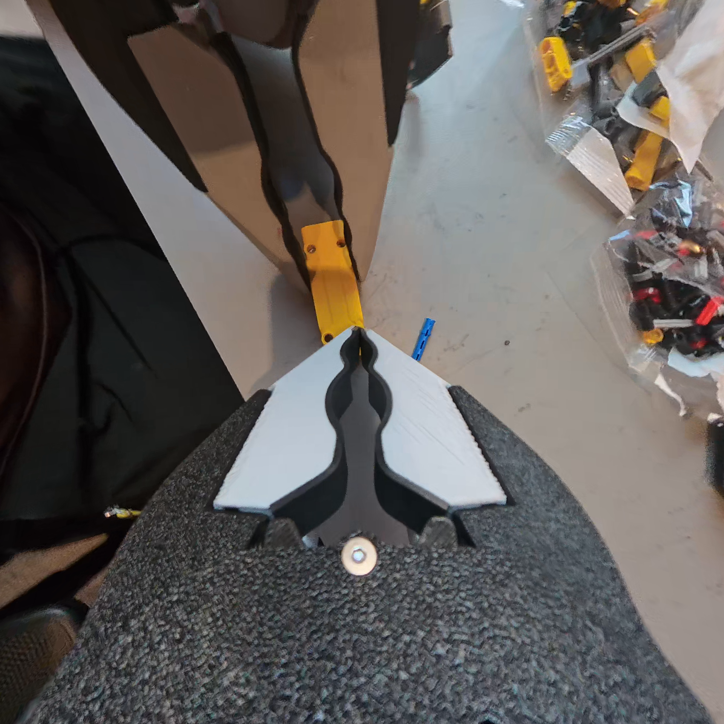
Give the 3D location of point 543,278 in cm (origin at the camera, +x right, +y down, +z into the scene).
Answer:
(10.2, -4.7, 17.0)

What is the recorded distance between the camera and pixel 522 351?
17.0 cm

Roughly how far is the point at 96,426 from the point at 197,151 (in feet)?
0.84

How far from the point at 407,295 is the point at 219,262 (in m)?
0.10

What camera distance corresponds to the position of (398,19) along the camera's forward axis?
0.282 feet

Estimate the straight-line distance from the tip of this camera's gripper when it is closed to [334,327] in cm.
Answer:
1.7

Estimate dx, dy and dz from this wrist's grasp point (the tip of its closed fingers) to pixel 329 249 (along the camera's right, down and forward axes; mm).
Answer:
(-17, -45, 7)

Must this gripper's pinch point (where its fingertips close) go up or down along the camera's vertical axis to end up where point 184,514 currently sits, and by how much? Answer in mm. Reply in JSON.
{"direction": "down", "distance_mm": 45}

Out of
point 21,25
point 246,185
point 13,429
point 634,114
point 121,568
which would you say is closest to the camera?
point 121,568

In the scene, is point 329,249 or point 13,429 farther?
point 13,429

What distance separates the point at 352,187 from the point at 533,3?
6.67 inches

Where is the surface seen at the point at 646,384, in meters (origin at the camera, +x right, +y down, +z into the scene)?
(0.160, 0.013, 0.171)

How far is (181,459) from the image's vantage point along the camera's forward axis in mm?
262

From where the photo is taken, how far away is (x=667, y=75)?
13.6 cm

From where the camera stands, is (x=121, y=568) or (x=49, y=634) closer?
(x=121, y=568)

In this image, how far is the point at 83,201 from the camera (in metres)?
0.27

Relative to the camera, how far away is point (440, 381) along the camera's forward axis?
0.331 feet

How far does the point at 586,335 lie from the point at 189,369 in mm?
295

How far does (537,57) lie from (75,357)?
0.38 m

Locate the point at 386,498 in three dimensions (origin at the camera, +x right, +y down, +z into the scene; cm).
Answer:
(0.6, 3.3, 7.4)

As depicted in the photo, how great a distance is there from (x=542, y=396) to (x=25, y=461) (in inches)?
14.58

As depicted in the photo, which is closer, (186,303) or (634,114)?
(634,114)

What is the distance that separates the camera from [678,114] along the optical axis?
0.454 feet

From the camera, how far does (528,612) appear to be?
45 mm

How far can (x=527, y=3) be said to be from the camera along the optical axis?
0.17 m

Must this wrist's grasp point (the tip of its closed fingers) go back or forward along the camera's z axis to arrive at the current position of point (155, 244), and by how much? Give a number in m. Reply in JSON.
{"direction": "forward", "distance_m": 0.145}

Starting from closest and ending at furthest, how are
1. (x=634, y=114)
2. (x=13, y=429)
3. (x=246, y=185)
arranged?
(x=246, y=185) → (x=634, y=114) → (x=13, y=429)
